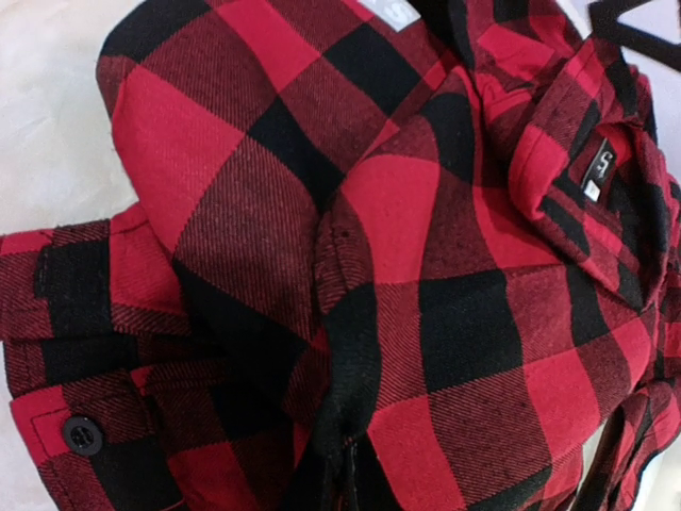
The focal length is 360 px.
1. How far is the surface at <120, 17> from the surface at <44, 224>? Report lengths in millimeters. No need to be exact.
81 millimetres
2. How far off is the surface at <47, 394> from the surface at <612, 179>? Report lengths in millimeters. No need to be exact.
275 millimetres
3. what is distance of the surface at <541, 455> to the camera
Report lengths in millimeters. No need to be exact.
96 millimetres
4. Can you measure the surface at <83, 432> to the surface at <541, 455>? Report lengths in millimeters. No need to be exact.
138 millimetres
